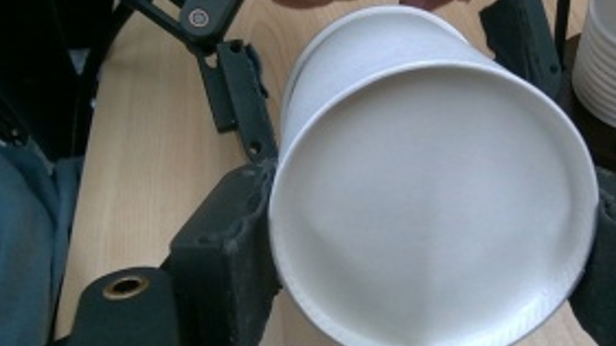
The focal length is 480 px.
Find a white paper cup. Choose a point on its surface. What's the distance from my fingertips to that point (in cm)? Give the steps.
Where the fingertips would meet: at (413, 196), depth ≈ 11.2 cm
White paper cup: at (432, 198), depth ≈ 8.1 cm
Forward = object depth - fingertip depth = 8.1 - 11.2 = -3.1 cm
Right of the fingertips ≈ 0.1 cm
Down from the fingertips ≈ -0.1 cm
Straight-line distance = sqrt(forward^2 + right^2 + down^2) = sqrt((-3.1)^2 + 0.1^2 + (-0.1)^2) = 3.1 cm
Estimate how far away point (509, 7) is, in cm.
15.9
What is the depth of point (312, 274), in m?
0.082
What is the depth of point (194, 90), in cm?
33.2
